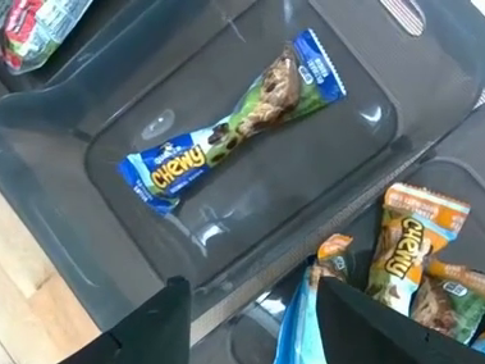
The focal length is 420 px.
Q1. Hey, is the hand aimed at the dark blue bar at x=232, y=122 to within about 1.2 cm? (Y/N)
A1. N

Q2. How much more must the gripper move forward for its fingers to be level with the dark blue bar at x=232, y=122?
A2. approximately 13 cm

